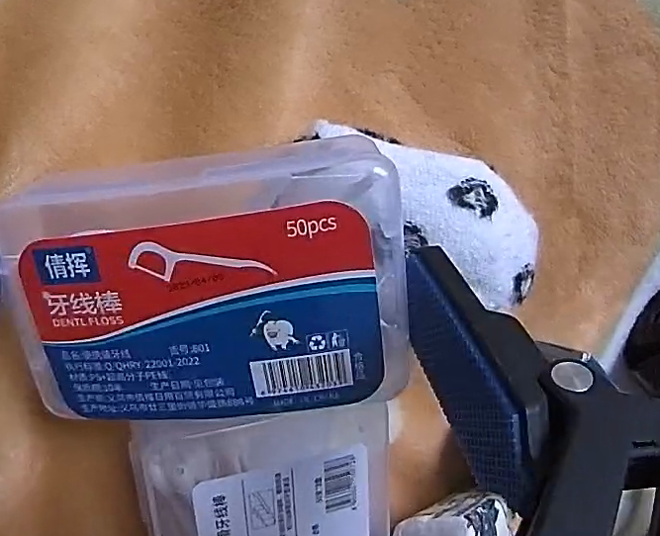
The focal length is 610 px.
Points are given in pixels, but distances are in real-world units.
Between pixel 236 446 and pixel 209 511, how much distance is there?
0.02 m

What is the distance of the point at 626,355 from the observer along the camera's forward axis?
190 mm

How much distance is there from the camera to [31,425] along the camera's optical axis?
0.12m

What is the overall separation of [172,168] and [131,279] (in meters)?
0.02

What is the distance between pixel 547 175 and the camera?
0.16 metres

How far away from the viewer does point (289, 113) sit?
128mm

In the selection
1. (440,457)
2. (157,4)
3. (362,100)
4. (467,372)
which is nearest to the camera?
(467,372)

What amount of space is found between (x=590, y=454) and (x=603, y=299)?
0.12 meters

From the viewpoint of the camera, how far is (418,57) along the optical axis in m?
0.14

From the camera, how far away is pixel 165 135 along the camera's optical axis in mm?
121

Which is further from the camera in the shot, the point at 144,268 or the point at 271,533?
the point at 271,533

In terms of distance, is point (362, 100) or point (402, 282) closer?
point (402, 282)

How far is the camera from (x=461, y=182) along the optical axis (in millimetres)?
131

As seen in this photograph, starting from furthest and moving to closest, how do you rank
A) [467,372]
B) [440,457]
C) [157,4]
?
[440,457] > [157,4] > [467,372]

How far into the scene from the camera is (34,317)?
0.10m

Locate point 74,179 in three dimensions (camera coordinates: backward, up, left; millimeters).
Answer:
(-107, 16, 48)

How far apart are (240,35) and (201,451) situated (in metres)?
0.09

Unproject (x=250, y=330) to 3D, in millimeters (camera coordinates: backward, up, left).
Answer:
(-107, -11, 13)

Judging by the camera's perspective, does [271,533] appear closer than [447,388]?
No

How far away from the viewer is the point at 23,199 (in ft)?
0.32

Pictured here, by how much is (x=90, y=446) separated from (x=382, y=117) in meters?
0.10

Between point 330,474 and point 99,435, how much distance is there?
0.05 meters

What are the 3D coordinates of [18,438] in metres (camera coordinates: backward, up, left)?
(-0.123, -0.043, 0.067)
